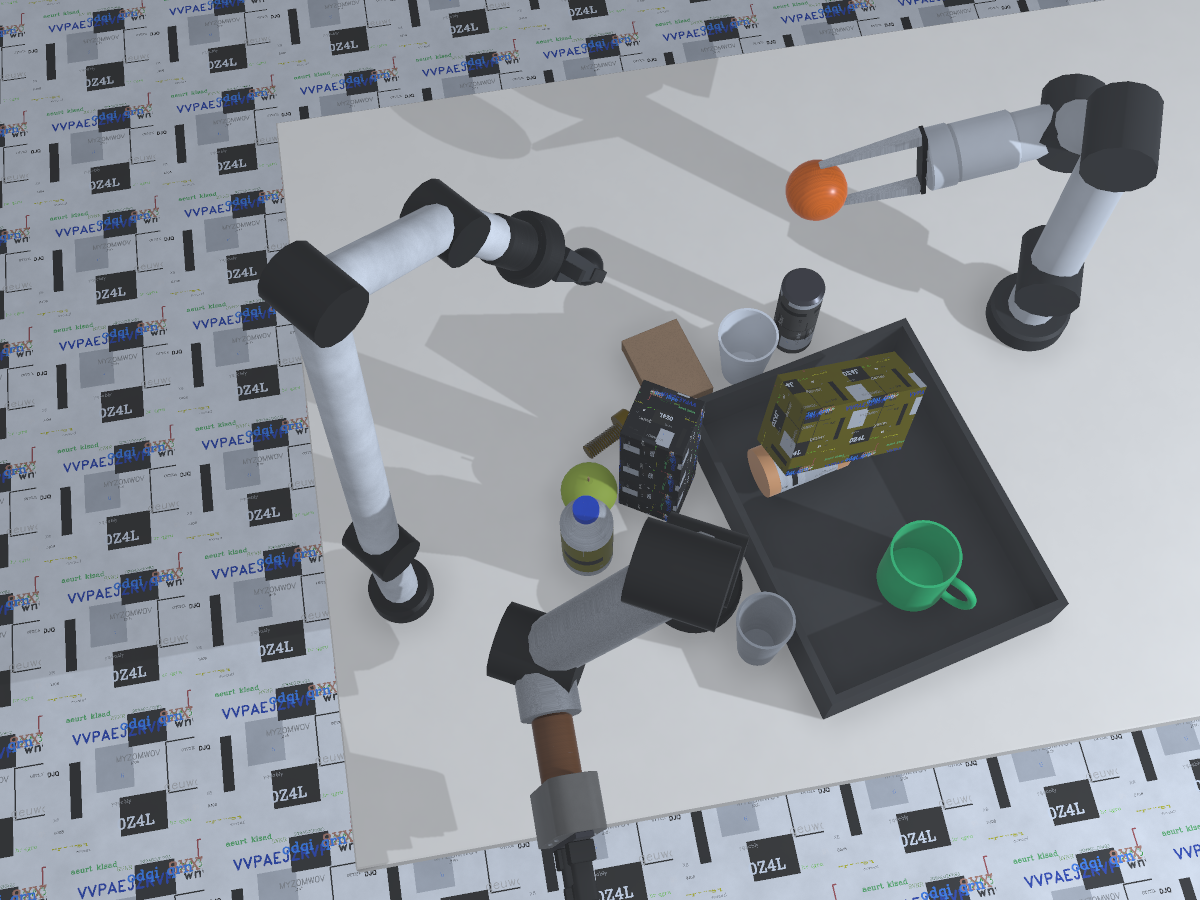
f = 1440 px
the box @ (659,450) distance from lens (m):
1.6
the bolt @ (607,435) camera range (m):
1.8
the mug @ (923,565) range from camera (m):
1.7
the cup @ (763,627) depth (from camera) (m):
1.7
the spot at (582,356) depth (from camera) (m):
1.8
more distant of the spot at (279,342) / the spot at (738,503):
spot at (279,342)
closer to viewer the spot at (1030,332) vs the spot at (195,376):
spot at (1030,332)
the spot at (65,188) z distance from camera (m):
2.9
